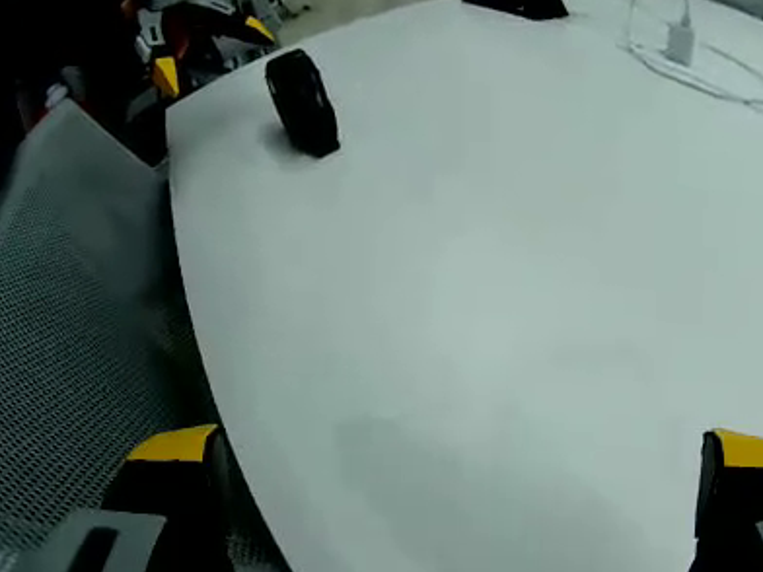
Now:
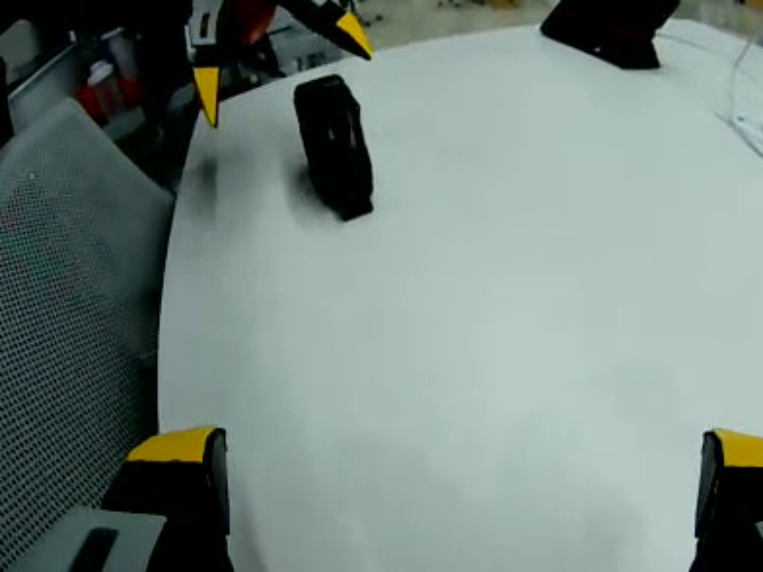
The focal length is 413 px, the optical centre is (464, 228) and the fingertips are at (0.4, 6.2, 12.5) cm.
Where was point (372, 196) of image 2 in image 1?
[339, 149]
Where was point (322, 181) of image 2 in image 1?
[297, 134]
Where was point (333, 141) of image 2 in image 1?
[304, 97]
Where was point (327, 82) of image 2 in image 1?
[292, 55]
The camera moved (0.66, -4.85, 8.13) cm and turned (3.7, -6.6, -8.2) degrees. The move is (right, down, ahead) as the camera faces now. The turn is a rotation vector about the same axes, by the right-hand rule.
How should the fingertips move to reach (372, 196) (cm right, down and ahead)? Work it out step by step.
In image 1: (339, 149)
Lens distortion: too large to triangulate
Depth by eye ≈ 30.0 cm
Right of the camera = (x - centre x) * depth / focal length = (372 - 464) * 30.0 / 413 = -6.7 cm
Down from the camera = (y - centre y) * depth / focal length = (196 - 228) * 30.0 / 413 = -2.3 cm
From the fingertips = (right, down, depth) - fingertips = (-6.7, -2.3, 30.0) - (0.4, 6.2, 12.5) = (-7.1, -8.5, 17.5) cm
Between the fingers? no
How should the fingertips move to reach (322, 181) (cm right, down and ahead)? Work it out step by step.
In image 1: (297, 134)
Lens distortion: too large to triangulate
Depth by eye ≈ 30.5 cm
Right of the camera ≈ -11.1 cm
Down from the camera ≈ -3.6 cm
From the fingertips = (right, down, depth) - fingertips = (-11.1, -3.6, 30.5) - (0.4, 6.2, 12.5) = (-11.5, -9.8, 18.0) cm
Between the fingers? no
